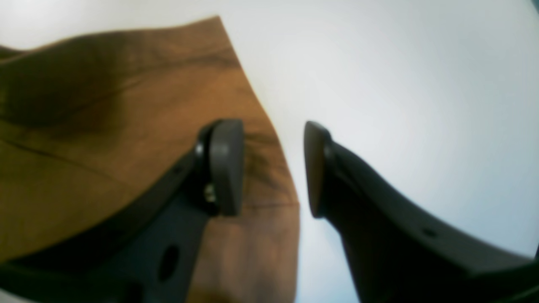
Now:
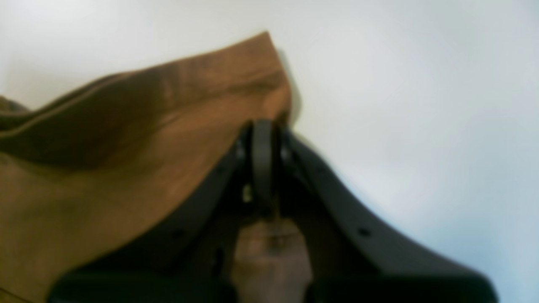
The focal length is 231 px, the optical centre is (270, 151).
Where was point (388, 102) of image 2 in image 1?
[335, 129]
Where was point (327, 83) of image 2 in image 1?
[297, 110]
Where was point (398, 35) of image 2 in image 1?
[343, 86]
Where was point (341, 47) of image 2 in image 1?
[307, 87]
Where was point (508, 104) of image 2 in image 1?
[403, 139]
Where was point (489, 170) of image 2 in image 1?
[393, 182]
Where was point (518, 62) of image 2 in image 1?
[408, 114]
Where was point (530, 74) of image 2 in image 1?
[414, 123]
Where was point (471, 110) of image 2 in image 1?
[383, 141]
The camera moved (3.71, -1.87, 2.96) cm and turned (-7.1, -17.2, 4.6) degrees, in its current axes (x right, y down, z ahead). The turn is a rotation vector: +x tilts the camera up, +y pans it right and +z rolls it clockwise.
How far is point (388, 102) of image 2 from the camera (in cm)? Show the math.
In image 1: (335, 129)
Lens distortion: small
With the camera's turn undone = (335, 129) rotated by (7.1, 17.2, -4.6) degrees = (418, 85)
Parallax in x = 418 - 388 = 30 px
Pixels from centre = 418 - 270 = 148 px
Depth = (focal length · move right - pixels from centre · move ahead) / parallax = (231 · 3.71 - 148 · 2.96) / 30 = (857.01 - 438.08) / 30 = 418.93 / 30 = 14.0 cm
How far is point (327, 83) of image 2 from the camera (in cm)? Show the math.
In image 1: (297, 110)
Lens distortion: small
With the camera's turn undone = (297, 110) rotated by (7.1, 17.2, -4.6) degrees = (369, 69)
Parallax in x = 369 - 327 = 42 px
Pixels from centre = 369 - 270 = 99 px
Depth = (focal length · move right - pixels from centre · move ahead) / parallax = (231 · 3.71 - 99 · 2.96) / 42 = (857.01 - 293.04) / 42 = 563.97 / 42 = 13.4 cm
